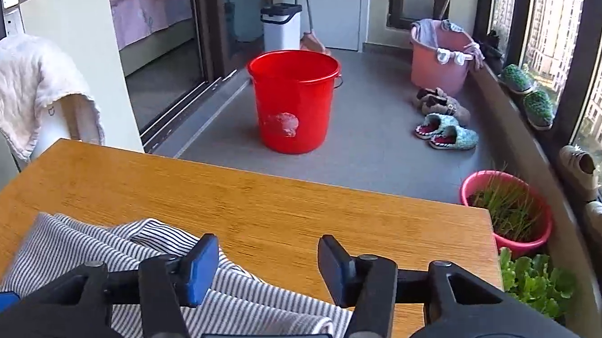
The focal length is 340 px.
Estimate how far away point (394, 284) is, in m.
0.078
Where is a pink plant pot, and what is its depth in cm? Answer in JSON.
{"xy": [506, 213], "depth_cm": 83.7}
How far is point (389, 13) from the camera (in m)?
2.103
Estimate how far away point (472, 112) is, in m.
1.492
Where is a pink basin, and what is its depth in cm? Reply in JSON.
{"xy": [435, 73], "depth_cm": 161.6}
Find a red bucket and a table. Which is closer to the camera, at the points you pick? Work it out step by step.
Red bucket: at (292, 101), depth ≈ 113.8 cm
Table: at (263, 204), depth ≈ 33.4 cm
Compare the depths: 33.4 < 113.8
Answer: table
